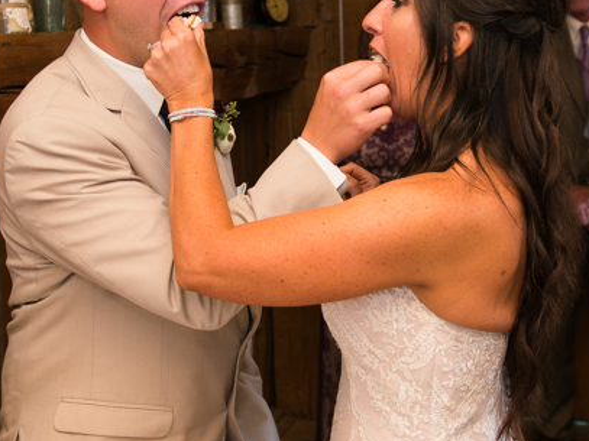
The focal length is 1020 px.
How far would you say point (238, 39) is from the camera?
9.96ft

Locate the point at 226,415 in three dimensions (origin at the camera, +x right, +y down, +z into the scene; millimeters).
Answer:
(-110, 311, 1662)

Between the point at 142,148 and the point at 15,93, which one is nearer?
the point at 142,148

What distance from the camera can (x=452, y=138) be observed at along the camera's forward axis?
1.47m

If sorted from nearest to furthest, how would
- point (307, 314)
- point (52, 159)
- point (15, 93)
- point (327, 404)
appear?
point (52, 159), point (15, 93), point (327, 404), point (307, 314)

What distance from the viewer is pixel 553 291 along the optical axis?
150 centimetres

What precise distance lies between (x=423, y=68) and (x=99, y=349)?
2.06ft

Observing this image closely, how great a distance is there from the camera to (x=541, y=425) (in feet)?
12.4

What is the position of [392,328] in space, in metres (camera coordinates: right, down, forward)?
(0.14, 0.15, 1.48)

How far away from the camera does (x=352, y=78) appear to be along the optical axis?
1.39 metres

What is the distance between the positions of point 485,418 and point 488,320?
172 millimetres

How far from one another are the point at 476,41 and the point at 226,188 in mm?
467

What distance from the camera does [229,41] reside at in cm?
293

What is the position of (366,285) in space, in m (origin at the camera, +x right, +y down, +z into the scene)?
(0.10, 0.09, 1.37)

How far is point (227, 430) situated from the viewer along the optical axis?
66.6 inches

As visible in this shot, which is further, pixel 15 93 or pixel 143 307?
pixel 15 93

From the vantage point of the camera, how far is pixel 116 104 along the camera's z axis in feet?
4.91

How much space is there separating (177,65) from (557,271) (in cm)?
62

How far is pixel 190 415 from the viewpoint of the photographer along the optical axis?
156 cm

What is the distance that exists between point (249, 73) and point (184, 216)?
1955 mm

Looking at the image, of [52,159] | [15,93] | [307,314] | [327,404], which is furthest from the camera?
[307,314]

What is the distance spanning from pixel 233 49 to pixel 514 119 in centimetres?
163

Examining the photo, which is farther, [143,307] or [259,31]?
[259,31]
